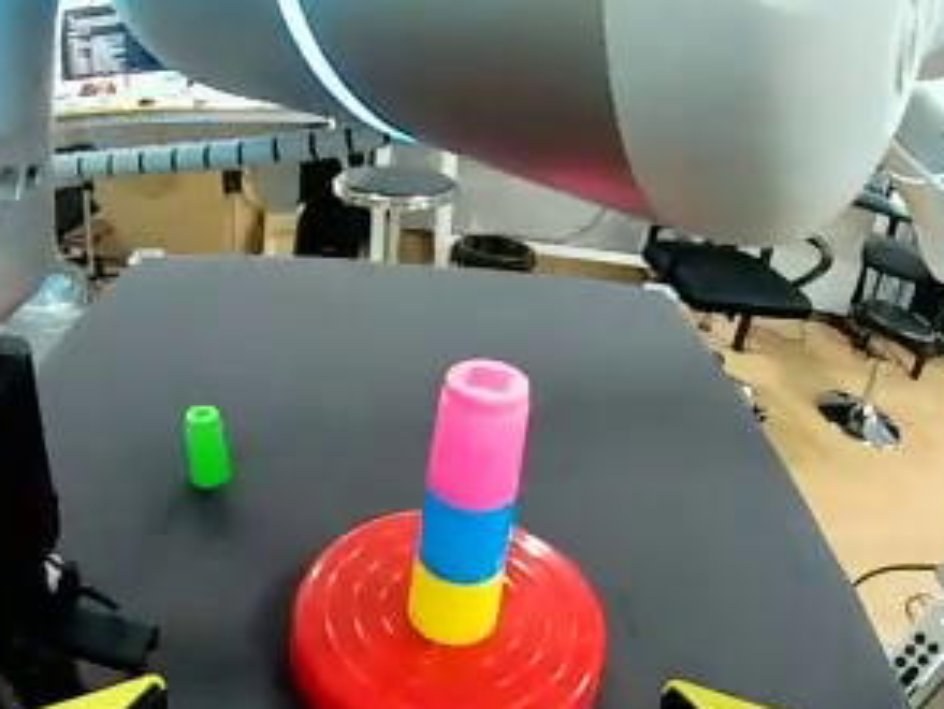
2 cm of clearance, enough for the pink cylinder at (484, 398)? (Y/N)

N.

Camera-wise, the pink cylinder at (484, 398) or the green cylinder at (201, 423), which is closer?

The pink cylinder.

